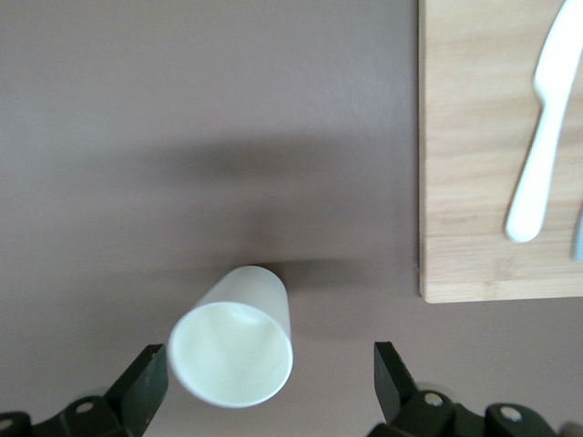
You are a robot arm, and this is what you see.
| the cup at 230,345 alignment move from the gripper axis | left 3.6 centimetres / down 4.7 centimetres |
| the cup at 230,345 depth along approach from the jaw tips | 9.8 centimetres |
